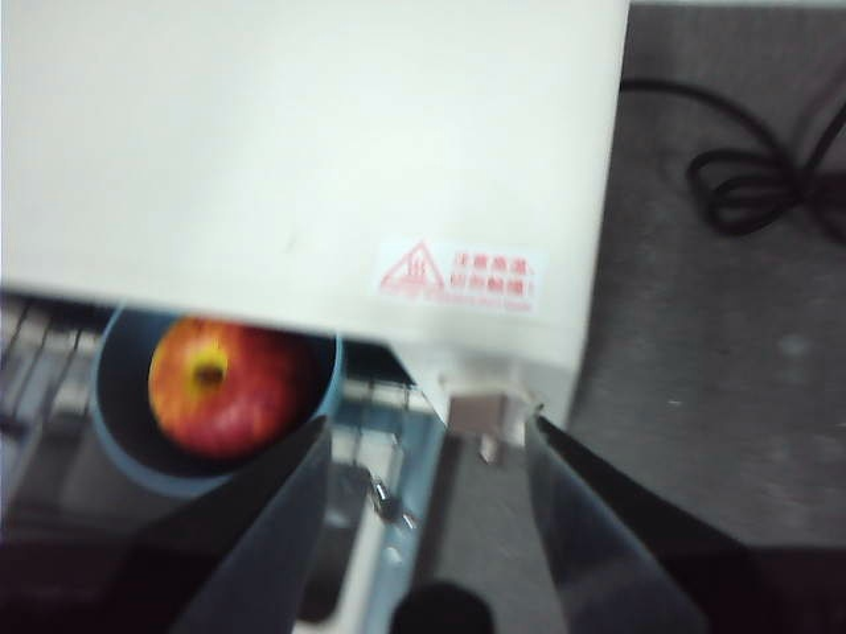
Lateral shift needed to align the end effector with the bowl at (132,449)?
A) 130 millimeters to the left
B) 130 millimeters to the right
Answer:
A
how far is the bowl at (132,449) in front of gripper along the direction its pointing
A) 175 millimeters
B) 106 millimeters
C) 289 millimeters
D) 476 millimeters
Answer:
B
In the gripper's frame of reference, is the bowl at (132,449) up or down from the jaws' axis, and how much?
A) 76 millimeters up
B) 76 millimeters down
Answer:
B
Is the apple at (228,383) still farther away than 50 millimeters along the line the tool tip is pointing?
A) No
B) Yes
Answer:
B
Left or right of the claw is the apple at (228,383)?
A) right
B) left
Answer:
B
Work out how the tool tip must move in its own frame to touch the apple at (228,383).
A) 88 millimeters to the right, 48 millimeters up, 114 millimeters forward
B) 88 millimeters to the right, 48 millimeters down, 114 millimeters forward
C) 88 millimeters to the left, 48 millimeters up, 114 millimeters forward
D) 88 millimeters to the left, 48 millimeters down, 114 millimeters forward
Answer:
D
